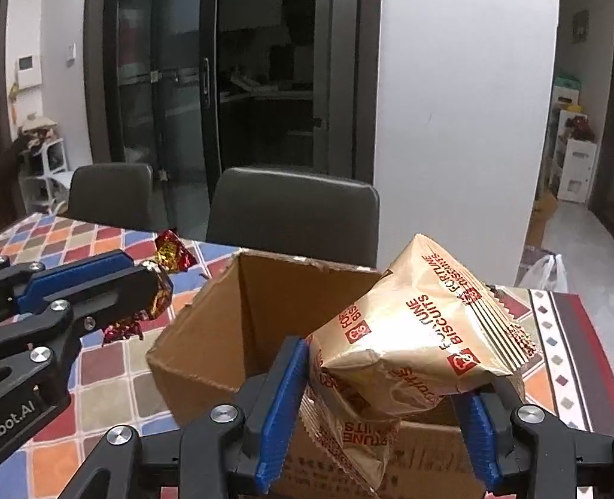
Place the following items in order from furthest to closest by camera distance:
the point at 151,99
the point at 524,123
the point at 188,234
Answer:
the point at 188,234
the point at 151,99
the point at 524,123

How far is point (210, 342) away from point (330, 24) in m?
1.431

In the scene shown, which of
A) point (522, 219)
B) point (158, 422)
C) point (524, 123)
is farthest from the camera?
point (522, 219)

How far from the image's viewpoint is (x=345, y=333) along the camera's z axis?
0.102 m

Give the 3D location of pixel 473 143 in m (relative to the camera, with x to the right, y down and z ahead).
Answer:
(0.551, -0.362, 1.114)

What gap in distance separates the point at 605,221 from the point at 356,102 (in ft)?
8.335

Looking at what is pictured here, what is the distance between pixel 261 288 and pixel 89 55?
1.949 m

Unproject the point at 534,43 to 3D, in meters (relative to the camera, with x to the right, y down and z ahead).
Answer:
(0.696, -0.672, 0.882)

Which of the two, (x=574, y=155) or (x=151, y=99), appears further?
(x=574, y=155)

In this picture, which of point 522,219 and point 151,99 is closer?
point 522,219

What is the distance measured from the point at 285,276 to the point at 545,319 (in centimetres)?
37.3

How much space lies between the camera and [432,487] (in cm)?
18.7

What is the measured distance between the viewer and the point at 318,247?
0.678 m

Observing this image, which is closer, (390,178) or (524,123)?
(524,123)

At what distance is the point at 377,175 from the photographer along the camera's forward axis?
50.89 inches

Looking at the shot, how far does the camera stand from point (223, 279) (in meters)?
0.310

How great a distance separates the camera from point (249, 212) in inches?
29.04

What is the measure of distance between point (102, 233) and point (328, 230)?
531 millimetres

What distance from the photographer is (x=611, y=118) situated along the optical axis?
2156 mm

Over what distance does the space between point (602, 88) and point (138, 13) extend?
3495 millimetres

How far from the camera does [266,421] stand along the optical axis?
8.1 centimetres

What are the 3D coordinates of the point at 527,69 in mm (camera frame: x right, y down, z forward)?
(685, -593, 929)

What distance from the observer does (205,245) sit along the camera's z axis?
2.247ft
